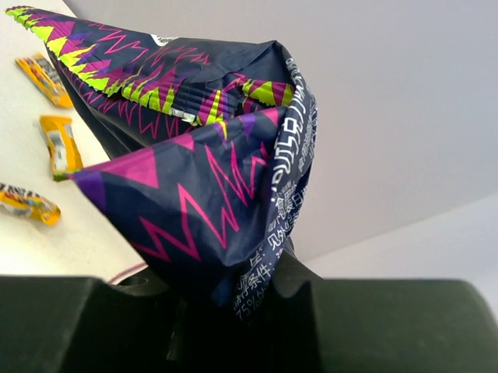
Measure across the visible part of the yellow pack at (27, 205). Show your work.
Physical size ≈ 4.4 cm
Edge pixels: (24, 217), (32, 192)
Size in the image = √((32 − 24)² + (217 − 192)²) = 26 px
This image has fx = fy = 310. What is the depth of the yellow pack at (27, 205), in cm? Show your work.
Depth = focal length × physical size ÷ size in the image = 310 × 4.4 ÷ 26 = 52.5 cm
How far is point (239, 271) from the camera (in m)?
0.07
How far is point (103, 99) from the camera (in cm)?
11.2
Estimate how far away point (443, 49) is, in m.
0.50
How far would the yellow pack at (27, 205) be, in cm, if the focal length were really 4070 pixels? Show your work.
Depth = focal length × physical size ÷ size in the image = 4070 × 4.4 ÷ 26 = 688.8 cm
